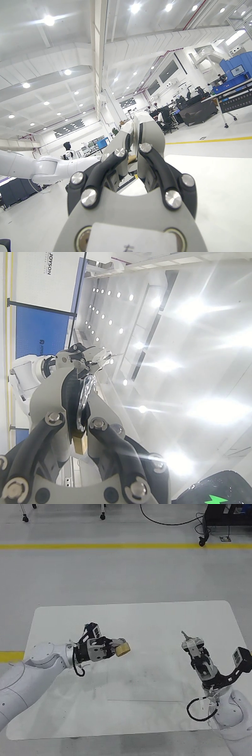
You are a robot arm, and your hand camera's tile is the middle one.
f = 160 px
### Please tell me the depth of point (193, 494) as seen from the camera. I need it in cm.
approx. 54.0 cm

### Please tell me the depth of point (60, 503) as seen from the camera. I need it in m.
approx. 0.055 m

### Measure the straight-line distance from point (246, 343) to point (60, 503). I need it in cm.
approx. 345.3 cm

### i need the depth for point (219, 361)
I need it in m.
approx. 3.260 m

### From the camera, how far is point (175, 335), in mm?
approx. 4145 mm

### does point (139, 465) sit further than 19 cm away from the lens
no

